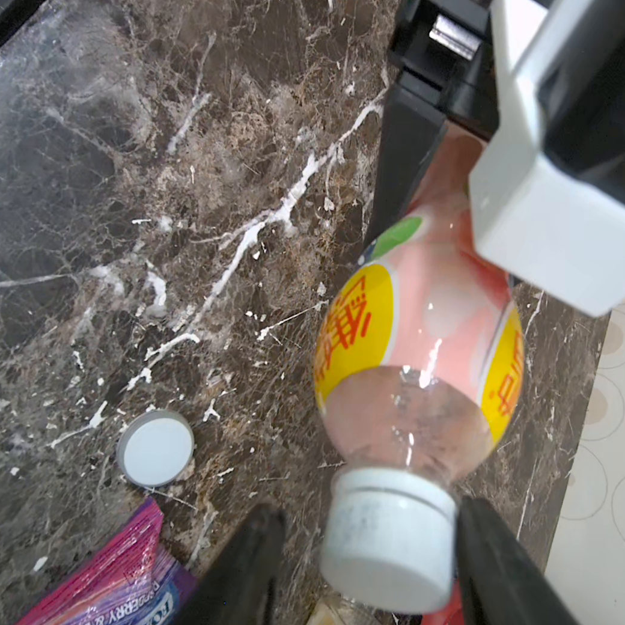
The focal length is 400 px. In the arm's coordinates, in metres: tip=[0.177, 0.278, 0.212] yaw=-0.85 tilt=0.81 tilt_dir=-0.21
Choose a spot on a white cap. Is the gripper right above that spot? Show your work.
White cap: pixel (390, 529)
Spot straight below the gripper: (373, 522)
Gap right in the picture ≈ -0.004 m
Gap up in the picture ≈ 0.005 m
Picture right, in the arm's axes = (cos(yaw), sin(yaw)) = (cos(-0.85), sin(-0.85)) = (0.660, -0.751)
Picture up, in the arm's axes = (-sin(yaw), cos(yaw)) = (0.751, 0.660)
Move = gap right × picture right + gap up × picture up = -0.004 × (0.660, -0.751) + 0.005 × (0.751, 0.660) = (0.001, 0.006) m
Goal = tip + move = (0.177, 0.278) + (0.001, 0.006) = (0.178, 0.284) m
Length of the move = √(0.001² + 0.006²) = 0.006 m
Lined up (within 0.02 m)? 0.006 < 0.02, so yes
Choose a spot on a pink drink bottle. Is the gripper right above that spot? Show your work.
Pink drink bottle: pixel (418, 364)
Spot straight below the gripper: (373, 522)
Gap right in the picture ≈ 0.012 m
Gap up in the picture ≈ 0.035 m
Picture right, in the arm's axes = (cos(yaw), sin(yaw)) = (cos(-0.85), sin(-0.85)) = (0.660, -0.751)
Picture up, in the arm's axes = (-sin(yaw), cos(yaw)) = (0.751, 0.660)
Move = gap right × picture right + gap up × picture up = 0.012 × (0.660, -0.751) + 0.035 × (0.751, 0.660) = (0.034, 0.014) m
Goal = tip + move = (0.177, 0.278) + (0.034, 0.014) = (0.211, 0.292) m
Length of the move = √(0.034² + 0.014²) = 0.037 m
Lined up (within 0.02 m)? 0.037 ≥ 0.02, so no
